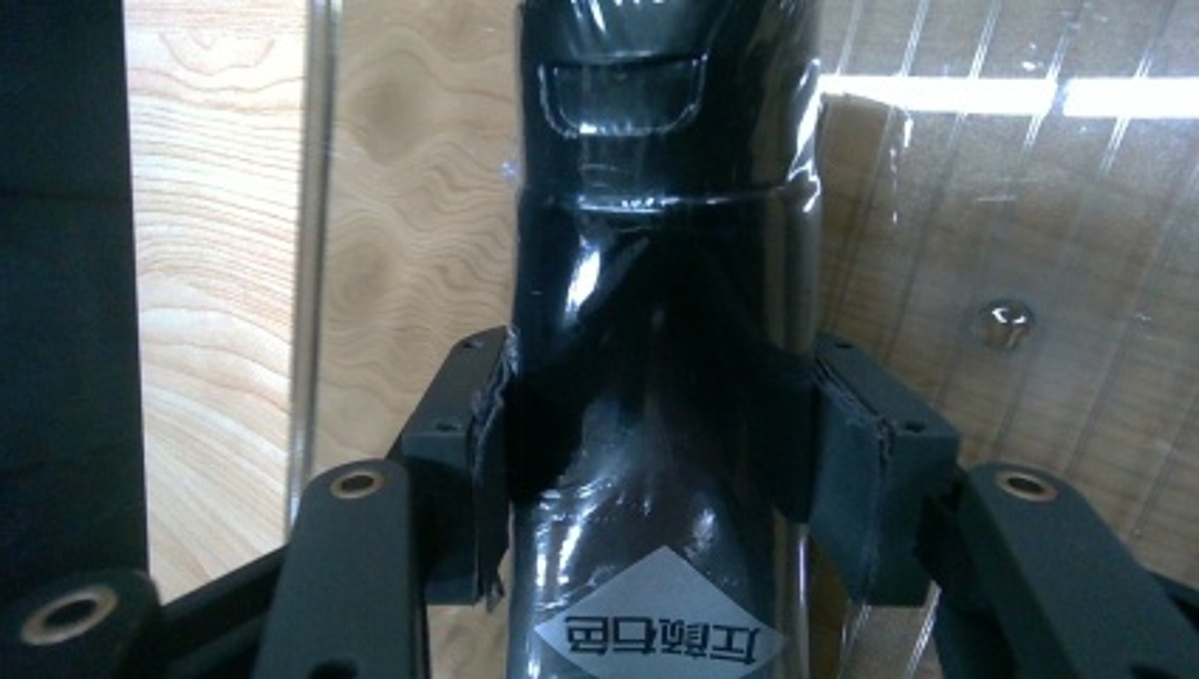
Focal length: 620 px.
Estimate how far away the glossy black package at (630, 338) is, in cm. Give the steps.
Actual span ≈ 3.9 cm
Opposite edges: (512, 335), (808, 344)
Span in pixels = √((808 - 512)² + (344 - 335)²) = 296 px
Distance = focal length × actual span / span in pixels = 620 × 3.9 / 296 = 8.2 cm
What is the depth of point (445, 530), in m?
0.073
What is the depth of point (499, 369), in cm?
8.7
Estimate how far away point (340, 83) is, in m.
0.182
